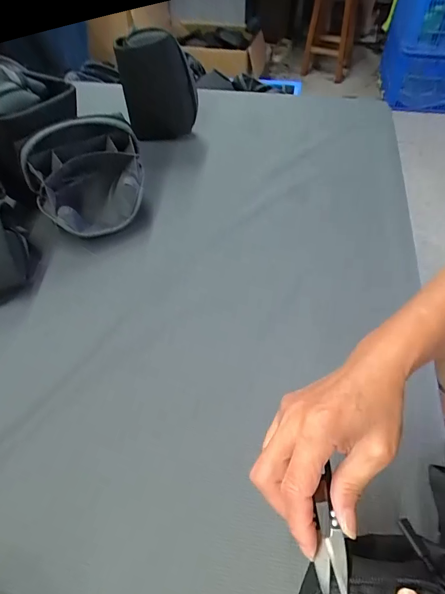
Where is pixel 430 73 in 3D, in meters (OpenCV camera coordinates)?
(1.027, -1.103, 1.901)

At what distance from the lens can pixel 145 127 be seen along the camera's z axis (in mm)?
802

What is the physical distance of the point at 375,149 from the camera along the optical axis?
771 mm

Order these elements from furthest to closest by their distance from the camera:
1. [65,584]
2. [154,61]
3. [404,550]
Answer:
[154,61], [65,584], [404,550]

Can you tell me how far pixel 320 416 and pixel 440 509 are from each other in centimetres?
18.4

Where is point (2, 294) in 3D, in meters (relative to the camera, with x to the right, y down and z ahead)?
(-0.300, -0.003, 0.526)

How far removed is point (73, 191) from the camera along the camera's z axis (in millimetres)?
595

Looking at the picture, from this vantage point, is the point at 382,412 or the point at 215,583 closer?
the point at 382,412

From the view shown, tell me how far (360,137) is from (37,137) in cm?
57.7

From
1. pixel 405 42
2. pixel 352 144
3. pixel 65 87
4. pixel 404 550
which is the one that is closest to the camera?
pixel 404 550

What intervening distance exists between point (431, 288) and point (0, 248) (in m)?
0.481

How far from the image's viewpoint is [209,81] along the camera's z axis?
5.900 ft

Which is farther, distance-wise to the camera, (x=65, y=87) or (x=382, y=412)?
(x=65, y=87)

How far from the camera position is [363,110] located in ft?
2.472

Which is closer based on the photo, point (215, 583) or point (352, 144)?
point (215, 583)

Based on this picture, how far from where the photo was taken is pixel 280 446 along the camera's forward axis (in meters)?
0.233

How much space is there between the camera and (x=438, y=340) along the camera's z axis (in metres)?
0.268

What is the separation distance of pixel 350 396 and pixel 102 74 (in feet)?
6.331

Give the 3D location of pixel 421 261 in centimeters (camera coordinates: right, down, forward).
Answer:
(80.5, -14.4, 156.3)

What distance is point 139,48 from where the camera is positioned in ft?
2.267

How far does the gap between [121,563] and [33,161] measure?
0.534 metres

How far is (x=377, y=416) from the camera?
0.749 ft

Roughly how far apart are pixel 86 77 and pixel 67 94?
1324 millimetres
